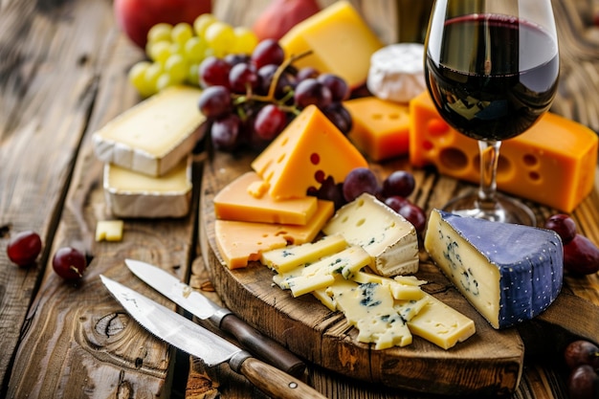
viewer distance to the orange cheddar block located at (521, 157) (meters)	0.783
